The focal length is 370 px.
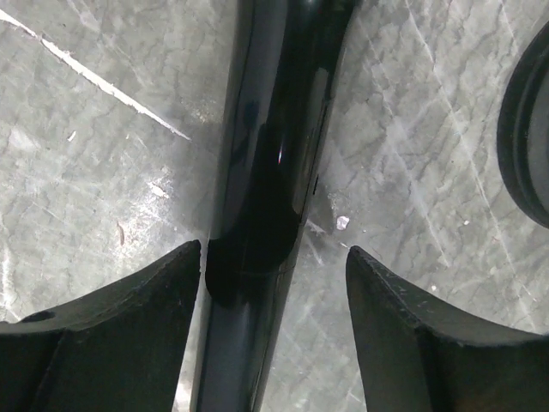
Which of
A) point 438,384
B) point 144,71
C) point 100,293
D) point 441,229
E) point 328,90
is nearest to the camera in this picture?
point 438,384

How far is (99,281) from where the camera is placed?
0.169m

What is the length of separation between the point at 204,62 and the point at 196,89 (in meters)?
0.011

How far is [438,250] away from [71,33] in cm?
18.0

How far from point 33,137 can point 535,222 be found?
22.8cm

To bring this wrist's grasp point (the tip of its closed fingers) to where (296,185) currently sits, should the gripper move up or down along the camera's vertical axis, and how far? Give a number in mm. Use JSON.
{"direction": "up", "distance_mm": 25}

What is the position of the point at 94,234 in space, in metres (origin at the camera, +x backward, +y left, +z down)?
(-0.162, 0.078, 0.012)

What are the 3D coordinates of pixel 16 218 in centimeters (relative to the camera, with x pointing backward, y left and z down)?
(-15.8, 10.8, 0.5)

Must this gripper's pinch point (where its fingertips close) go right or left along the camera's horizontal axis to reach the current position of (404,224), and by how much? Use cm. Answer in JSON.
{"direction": "right", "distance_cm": 6.1}

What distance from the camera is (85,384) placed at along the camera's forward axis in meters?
0.067

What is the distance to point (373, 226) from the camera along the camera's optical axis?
0.558 feet

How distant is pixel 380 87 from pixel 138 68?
0.096 metres

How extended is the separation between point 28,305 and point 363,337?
150 mm

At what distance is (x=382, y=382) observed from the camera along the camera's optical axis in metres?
0.091

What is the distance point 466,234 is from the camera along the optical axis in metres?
0.175

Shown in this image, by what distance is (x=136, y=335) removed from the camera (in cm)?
8.8

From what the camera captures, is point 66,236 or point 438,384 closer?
point 438,384

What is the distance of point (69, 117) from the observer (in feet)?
0.483

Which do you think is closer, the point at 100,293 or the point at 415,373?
the point at 415,373

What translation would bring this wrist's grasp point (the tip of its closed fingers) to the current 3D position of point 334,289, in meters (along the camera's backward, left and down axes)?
(-0.029, -0.029, 0.022)

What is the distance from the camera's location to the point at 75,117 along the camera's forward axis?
14.7cm

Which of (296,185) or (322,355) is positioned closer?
(296,185)

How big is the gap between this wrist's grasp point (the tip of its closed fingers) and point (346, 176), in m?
0.046

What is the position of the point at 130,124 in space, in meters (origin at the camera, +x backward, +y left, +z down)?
(-0.150, 0.057, -0.032)

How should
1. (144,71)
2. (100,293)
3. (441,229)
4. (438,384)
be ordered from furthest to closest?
1. (441,229)
2. (144,71)
3. (100,293)
4. (438,384)

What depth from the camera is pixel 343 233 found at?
6.70 inches
